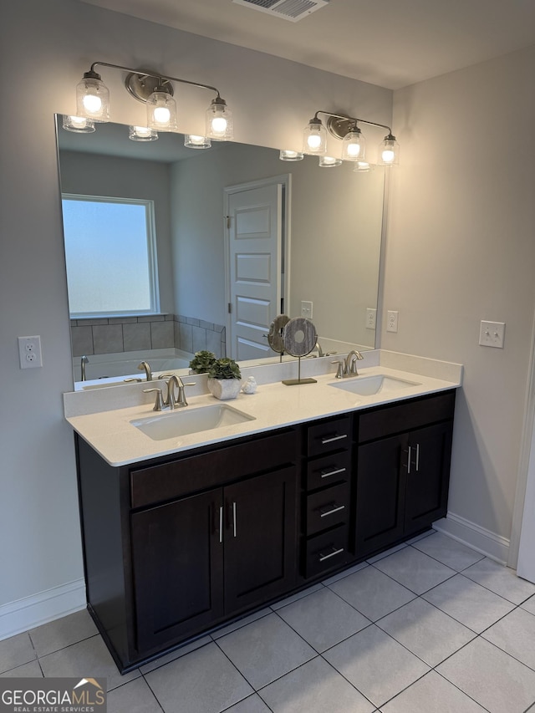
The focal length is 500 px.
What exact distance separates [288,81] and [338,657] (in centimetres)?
254

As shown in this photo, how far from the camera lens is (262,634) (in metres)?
2.01

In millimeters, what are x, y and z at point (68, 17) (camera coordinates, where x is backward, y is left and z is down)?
(-1822, 725, -1240)

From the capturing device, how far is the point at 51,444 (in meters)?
2.03

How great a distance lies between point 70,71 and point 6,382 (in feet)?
3.90

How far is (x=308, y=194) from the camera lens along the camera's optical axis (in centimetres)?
263

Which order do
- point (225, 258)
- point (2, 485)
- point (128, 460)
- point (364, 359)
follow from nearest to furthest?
point (128, 460)
point (2, 485)
point (225, 258)
point (364, 359)

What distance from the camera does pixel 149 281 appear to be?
2.25 metres

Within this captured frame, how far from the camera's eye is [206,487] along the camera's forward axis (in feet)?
5.95

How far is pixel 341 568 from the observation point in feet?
7.86

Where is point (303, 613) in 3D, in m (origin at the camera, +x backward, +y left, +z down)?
(-2.13, -0.16, 1.10)

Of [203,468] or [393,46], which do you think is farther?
[393,46]

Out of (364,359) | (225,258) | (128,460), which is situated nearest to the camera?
(128,460)

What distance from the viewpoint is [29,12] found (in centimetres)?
175

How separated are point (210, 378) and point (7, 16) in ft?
5.07

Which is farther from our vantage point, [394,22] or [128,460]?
[394,22]

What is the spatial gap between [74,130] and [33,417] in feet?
3.68

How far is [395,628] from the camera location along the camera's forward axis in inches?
80.8

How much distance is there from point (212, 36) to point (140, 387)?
154 cm

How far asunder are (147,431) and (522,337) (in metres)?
1.76

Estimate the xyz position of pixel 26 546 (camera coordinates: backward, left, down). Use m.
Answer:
(-2.03, 0.98, 0.77)

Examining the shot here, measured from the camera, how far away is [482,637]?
6.61ft

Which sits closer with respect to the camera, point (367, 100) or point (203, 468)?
point (203, 468)
